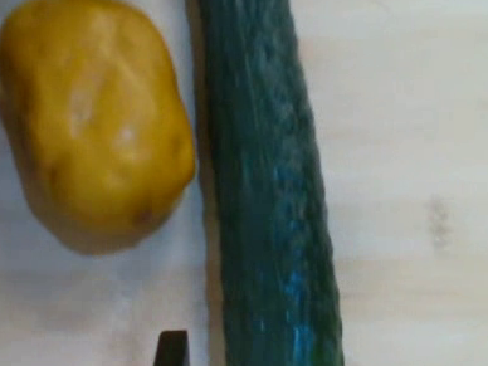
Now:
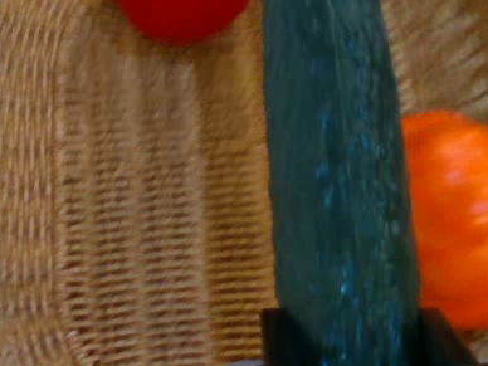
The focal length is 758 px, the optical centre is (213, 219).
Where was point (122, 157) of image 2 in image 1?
out of view
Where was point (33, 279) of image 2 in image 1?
out of view
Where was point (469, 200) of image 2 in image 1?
out of view
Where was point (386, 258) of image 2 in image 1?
out of view
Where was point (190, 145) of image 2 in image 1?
out of view
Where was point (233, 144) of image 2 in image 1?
out of view
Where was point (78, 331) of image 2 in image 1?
out of view
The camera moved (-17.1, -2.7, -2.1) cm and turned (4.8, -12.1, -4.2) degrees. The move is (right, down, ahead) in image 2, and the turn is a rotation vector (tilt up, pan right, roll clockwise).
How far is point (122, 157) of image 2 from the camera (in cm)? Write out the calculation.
Match in image 1: out of view, so can't triangulate
Depth by eye ≈ 35.5 cm
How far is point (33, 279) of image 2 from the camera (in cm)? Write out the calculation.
Match in image 1: out of view, so can't triangulate
Depth by eye ≈ 32.6 cm
